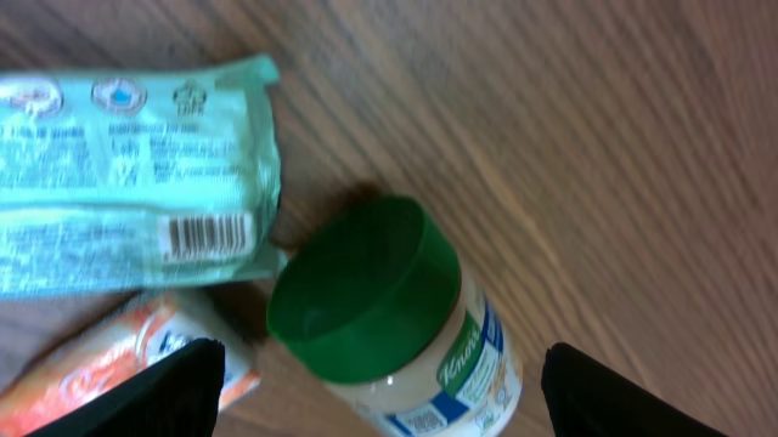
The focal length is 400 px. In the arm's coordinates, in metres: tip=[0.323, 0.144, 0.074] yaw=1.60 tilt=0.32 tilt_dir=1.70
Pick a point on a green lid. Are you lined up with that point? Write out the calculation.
Green lid: pixel (366, 293)
Where the gripper would land: (359, 305)
Offset right in the picture ≈ 0.003 m
Offset up in the picture ≈ 0.002 m
Picture right, in the arm's axes = (cos(yaw), sin(yaw)) = (cos(1.60), sin(1.60)) = (-0.029, 1.000)
Picture up, in the arm's axes = (-sin(yaw), cos(yaw)) = (-1.000, -0.029)
Move = offset right * picture right + offset up * picture up = 0.003 * (-0.029, 1.000) + 0.002 * (-1.000, -0.029) = (-0.002, 0.003) m
New position = tip + move = (0.323, 0.144) + (-0.002, 0.003) = (0.321, 0.147) m
Distance to move = sqrt((-0.002)^2 + 0.003^2) = 0.004 m
Lined up (within 0.02 m)? 0.004 < 0.02, so yes
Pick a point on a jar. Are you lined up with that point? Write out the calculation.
Jar: pixel (382, 316)
Where the gripper would land: (359, 305)
Offset right in the picture ≈ 0.005 m
Offset up in the picture ≈ -0.001 m
Picture right, in the arm's axes = (cos(yaw), sin(yaw)) = (cos(1.60), sin(1.60)) = (-0.029, 1.000)
Picture up, in the arm's axes = (-sin(yaw), cos(yaw)) = (-1.000, -0.029)
Move = offset right * picture right + offset up * picture up = 0.005 * (-0.029, 1.000) + (-0.001) * (-1.000, -0.029) = (0.001, 0.005) m
New position = tip + move = (0.323, 0.144) + (0.001, 0.005) = (0.324, 0.149) m
Distance to move = sqrt(0.001^2 + 0.005^2) = 0.005 m
Lined up (within 0.02 m)? 0.005 < 0.02, so yes
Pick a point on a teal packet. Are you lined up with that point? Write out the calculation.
Teal packet: pixel (141, 162)
Where the gripper would land: (359, 305)
Offset right in the picture ≈ -0.057 m
Offset up in the picture ≈ 0.038 m
Picture right, in the arm's axes = (cos(yaw), sin(yaw)) = (cos(1.60), sin(1.60)) = (-0.029, 1.000)
Picture up, in the arm's axes = (-sin(yaw), cos(yaw)) = (-1.000, -0.029)
Move = offset right * picture right + offset up * picture up = -0.057 * (-0.029, 1.000) + 0.038 * (-1.000, -0.029) = (-0.036, -0.058) m
New position = tip + move = (0.323, 0.144) + (-0.036, -0.058) = (0.287, 0.086) m
Distance to move = sqrt((-0.036)^2 + (-0.058)^2) = 0.068 m
Lined up (within 0.02 m)? 0.068 >= 0.02, so no
